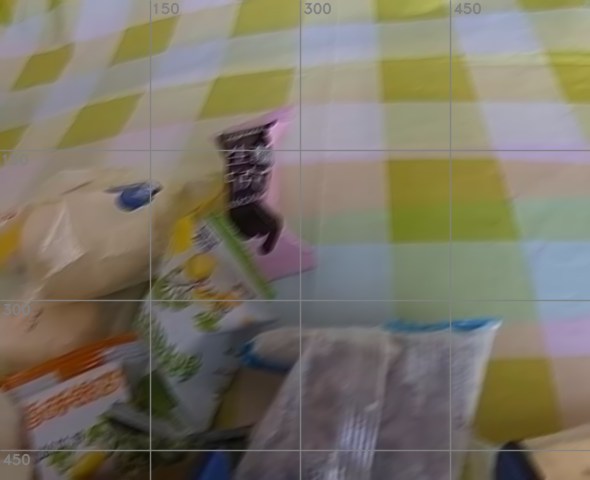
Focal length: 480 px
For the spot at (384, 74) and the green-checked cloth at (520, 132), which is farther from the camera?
the spot at (384, 74)
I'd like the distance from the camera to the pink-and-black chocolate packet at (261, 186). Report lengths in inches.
7.7 in
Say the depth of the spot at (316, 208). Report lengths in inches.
8.5 in
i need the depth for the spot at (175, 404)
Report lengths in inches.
5.9 in
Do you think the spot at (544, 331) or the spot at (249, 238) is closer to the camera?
the spot at (544, 331)
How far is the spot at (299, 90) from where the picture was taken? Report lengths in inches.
11.5 in
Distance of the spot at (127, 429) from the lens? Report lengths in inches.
5.2 in
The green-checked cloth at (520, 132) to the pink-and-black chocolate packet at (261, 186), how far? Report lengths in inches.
5.7 in
